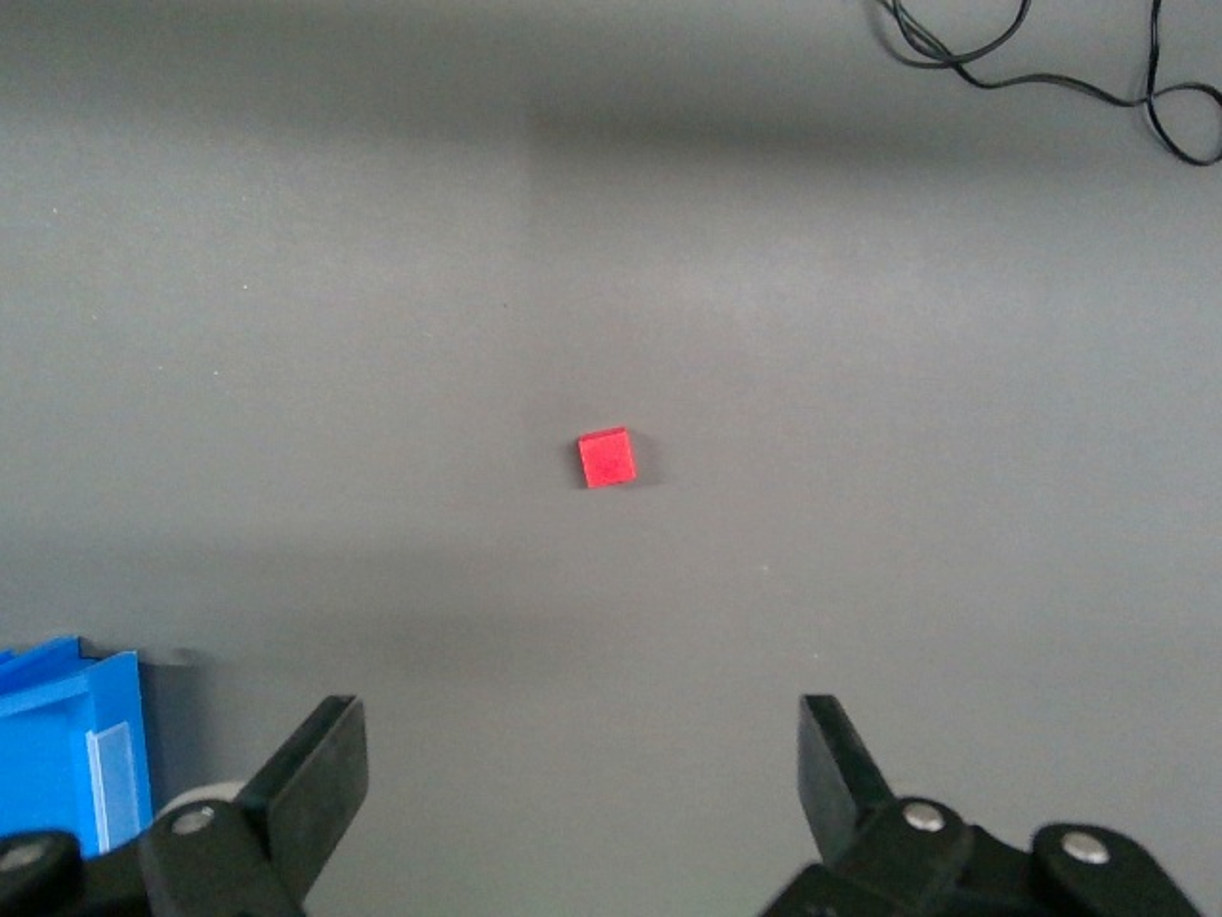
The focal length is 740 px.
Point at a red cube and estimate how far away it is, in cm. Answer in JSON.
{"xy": [604, 449], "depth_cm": 55.6}
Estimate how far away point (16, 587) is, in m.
0.586
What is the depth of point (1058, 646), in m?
0.607
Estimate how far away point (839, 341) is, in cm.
56.8
